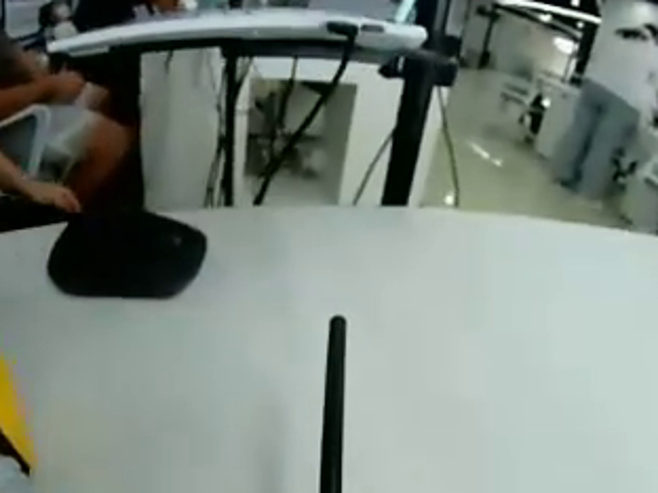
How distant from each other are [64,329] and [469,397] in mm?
212

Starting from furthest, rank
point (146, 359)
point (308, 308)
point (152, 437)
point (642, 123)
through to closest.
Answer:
point (642, 123)
point (308, 308)
point (146, 359)
point (152, 437)

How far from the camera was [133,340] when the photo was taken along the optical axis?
20.4cm

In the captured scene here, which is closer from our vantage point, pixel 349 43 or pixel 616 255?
pixel 349 43

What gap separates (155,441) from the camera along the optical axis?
0.16 metres

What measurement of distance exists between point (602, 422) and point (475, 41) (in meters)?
5.17

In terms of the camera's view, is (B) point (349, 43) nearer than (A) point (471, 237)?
Yes

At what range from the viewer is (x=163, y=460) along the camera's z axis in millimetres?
150

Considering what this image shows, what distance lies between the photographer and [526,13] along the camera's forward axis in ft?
13.62

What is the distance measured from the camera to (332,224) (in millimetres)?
338

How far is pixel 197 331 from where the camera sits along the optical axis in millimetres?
216

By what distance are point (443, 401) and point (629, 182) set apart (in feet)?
10.37

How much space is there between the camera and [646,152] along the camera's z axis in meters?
2.43

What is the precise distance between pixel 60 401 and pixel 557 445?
238 millimetres

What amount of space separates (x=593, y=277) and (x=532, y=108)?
12.364 feet

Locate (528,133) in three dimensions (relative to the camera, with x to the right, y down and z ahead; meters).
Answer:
(1.709, -1.054, 3.554)

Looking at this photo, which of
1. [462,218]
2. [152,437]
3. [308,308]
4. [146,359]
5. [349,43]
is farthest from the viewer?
[462,218]

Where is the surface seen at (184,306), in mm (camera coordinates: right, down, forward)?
(-78, 31, 232)

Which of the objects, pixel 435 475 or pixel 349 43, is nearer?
pixel 435 475

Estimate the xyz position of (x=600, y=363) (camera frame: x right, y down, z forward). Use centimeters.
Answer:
(17.7, 6.6, 24.4)

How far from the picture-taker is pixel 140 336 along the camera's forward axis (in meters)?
0.21

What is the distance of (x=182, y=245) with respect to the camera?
0.812ft

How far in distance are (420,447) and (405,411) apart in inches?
0.79
